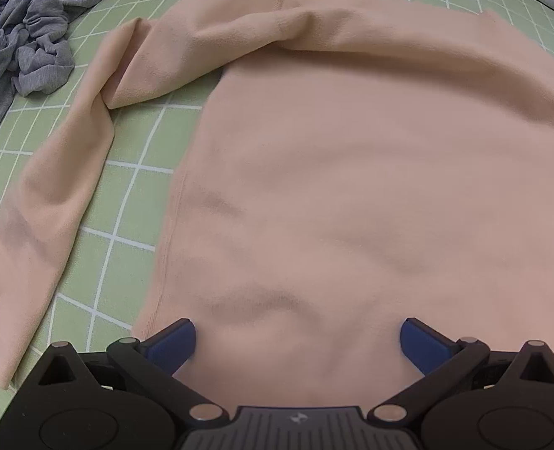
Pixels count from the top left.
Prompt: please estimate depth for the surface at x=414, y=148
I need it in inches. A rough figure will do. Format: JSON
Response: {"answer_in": 7}

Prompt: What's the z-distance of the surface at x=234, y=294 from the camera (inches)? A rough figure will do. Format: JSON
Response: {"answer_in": 6}

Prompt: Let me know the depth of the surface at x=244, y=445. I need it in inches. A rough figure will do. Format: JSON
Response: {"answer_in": 2}

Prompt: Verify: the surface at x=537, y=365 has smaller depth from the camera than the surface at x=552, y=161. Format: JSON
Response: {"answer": true}

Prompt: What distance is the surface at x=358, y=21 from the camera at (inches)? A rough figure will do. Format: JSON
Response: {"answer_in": 7}

